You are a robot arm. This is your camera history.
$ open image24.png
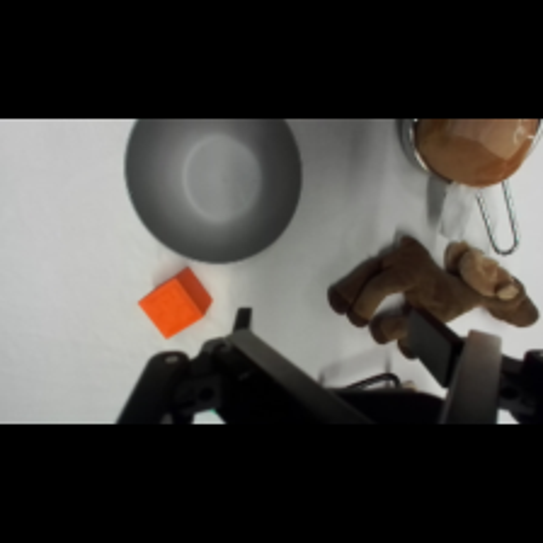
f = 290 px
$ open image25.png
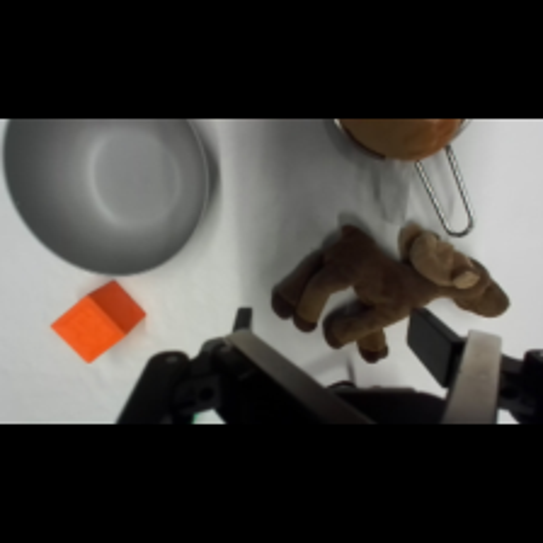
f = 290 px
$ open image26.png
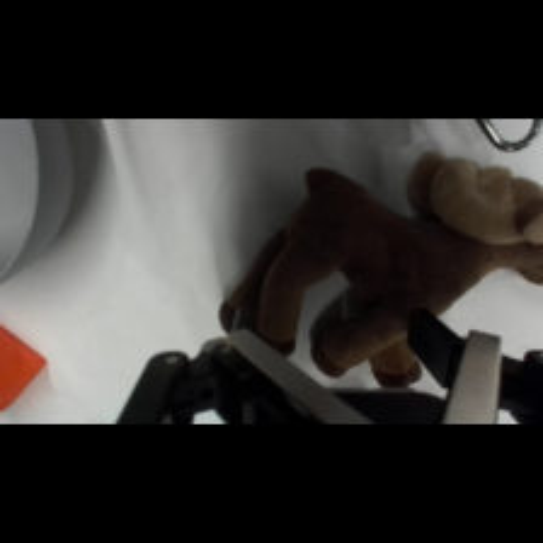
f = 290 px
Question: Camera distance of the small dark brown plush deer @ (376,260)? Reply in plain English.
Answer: The camera is separated from the small dark brown plush deer @ (376,260) by 0.159 m.

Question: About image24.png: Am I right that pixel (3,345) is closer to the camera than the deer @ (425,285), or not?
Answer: No

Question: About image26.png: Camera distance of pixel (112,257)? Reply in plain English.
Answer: The distance between the lens and pixel (112,257) is 0.206 m.

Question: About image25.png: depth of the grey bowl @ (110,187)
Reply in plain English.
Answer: The estimated depth of the grey bowl @ (110,187) from the camera is 0.304 m.

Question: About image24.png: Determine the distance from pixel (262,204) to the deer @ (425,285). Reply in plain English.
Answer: The segment joining pixel (262,204) and the deer @ (425,285) has a length of 0.206 m.

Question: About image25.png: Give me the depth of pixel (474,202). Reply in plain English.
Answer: Pixel (474,202) appears at a camera distance of 0.306 m.

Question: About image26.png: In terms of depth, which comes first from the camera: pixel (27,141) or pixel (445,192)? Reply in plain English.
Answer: Checking pixel (27,141) against pixel (445,192), the one with less depth is pixel (445,192).

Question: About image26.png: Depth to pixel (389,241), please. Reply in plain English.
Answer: Pixel (389,241) sits 0.158 m from the camera.

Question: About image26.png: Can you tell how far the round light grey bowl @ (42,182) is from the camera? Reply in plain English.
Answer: The picture puts the round light grey bowl @ (42,182) at a depth of 0.140 m.

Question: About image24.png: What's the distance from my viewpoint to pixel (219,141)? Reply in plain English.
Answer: From where the picture was taken, pixel (219,141) is about 0.331 m away.

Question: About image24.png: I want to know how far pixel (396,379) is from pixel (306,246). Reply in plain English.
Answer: The direct distance between pixel (396,379) and pixel (306,246) works out to 0.217 m.

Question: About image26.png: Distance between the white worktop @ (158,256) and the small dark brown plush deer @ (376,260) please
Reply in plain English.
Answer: The estimated distance from the small dark brown plush deer @ (376,260) to the white worktop @ (158,256) is 0.143 m.

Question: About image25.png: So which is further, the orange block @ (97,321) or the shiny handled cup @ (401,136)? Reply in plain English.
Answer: Between the orange block @ (97,321) and the shiny handled cup @ (401,136), the more distant from the lens is the orange block.

